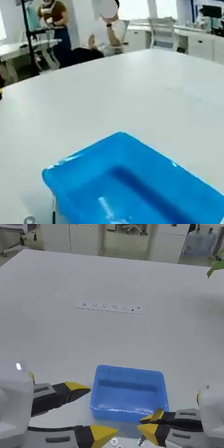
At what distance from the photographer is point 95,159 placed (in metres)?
0.244

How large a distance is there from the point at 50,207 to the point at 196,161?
22.6cm

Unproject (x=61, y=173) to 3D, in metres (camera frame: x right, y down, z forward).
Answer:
(-0.056, 0.069, 0.213)

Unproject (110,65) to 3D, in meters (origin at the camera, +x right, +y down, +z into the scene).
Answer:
(0.001, -0.189, 0.818)

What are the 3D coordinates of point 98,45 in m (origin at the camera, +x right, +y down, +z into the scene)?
(-0.121, -0.762, 2.213)

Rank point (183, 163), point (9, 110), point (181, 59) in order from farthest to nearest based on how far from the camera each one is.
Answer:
1. point (181, 59)
2. point (9, 110)
3. point (183, 163)

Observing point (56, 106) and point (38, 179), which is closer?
point (38, 179)

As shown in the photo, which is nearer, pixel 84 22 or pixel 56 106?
pixel 56 106

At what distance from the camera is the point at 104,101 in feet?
1.604

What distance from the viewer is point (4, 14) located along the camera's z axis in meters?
3.425

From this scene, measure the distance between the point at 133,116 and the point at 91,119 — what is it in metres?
0.087

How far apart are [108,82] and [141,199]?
1.455ft

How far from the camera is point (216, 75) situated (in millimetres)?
722

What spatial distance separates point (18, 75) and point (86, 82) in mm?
2371

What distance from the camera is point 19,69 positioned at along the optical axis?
8.513 feet

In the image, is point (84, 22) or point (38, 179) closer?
point (38, 179)

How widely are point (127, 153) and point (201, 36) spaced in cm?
260.9

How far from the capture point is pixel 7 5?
3.403 metres

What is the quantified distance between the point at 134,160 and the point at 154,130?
131 mm

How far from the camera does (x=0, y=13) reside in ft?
11.046

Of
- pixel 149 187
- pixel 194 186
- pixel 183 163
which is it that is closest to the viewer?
pixel 194 186

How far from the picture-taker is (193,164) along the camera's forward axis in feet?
0.935

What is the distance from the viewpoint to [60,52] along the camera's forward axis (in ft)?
7.673
